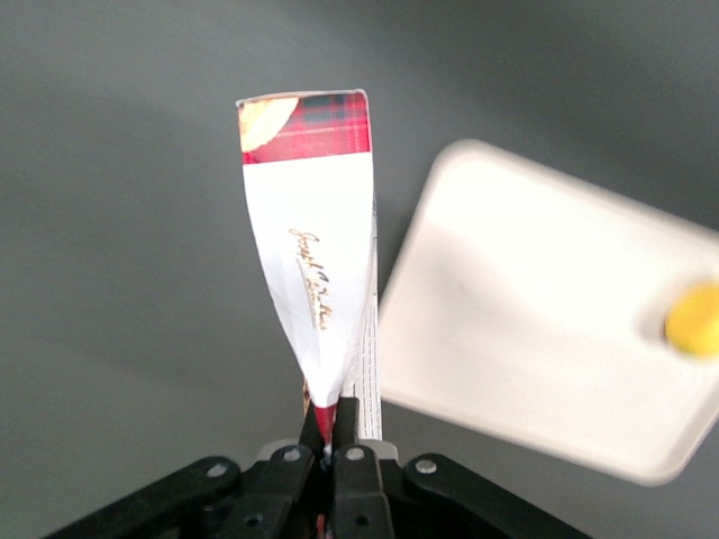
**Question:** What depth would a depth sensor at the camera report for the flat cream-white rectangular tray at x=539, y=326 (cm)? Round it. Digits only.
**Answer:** 44

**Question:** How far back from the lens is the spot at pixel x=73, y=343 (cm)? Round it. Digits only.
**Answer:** 43

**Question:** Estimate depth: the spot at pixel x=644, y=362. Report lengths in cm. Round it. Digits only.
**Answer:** 46

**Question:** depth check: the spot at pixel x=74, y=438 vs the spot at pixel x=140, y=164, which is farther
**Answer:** spot at pixel x=74, y=438

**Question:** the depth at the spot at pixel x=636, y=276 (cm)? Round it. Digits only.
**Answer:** 43

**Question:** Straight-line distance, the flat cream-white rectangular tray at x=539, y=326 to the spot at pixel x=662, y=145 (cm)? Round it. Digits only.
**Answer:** 20

